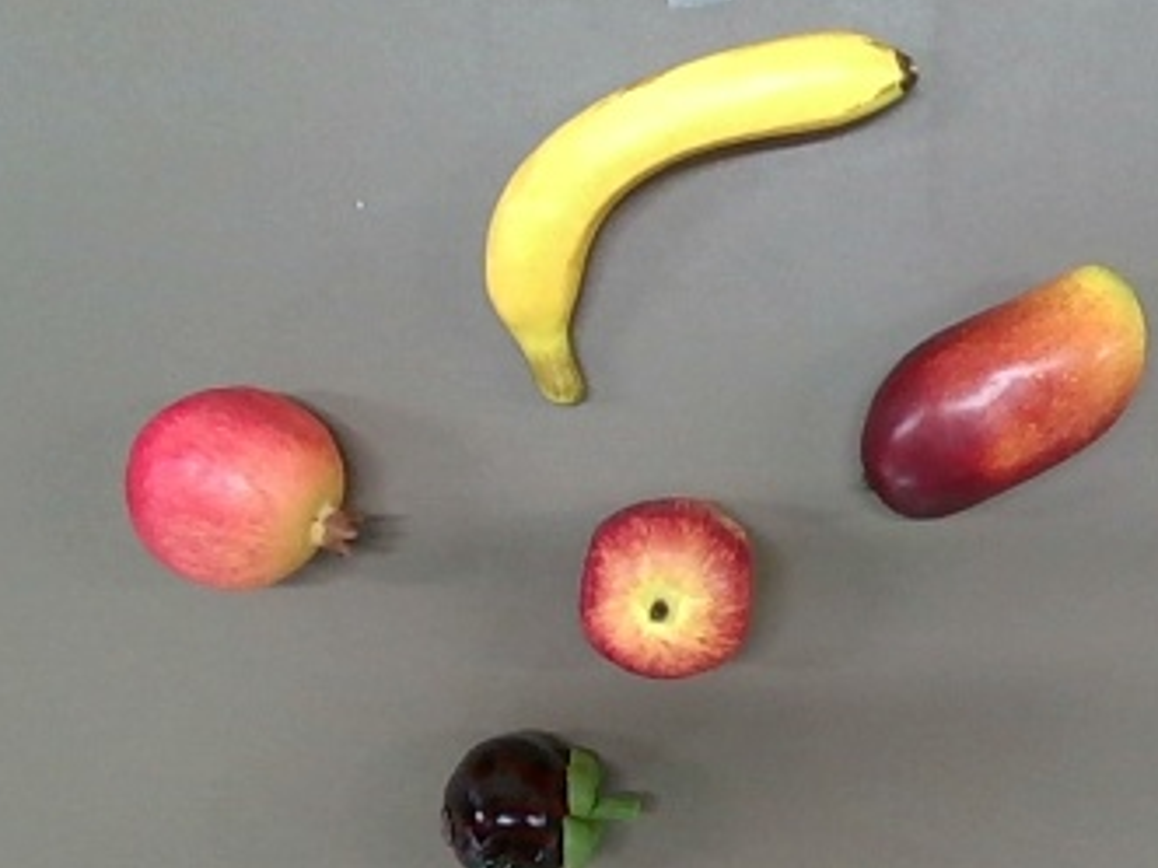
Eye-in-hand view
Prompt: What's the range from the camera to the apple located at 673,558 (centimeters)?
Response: 50.1

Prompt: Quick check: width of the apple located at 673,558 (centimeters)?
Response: 6.3

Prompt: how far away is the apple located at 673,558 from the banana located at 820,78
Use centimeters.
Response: 18.5

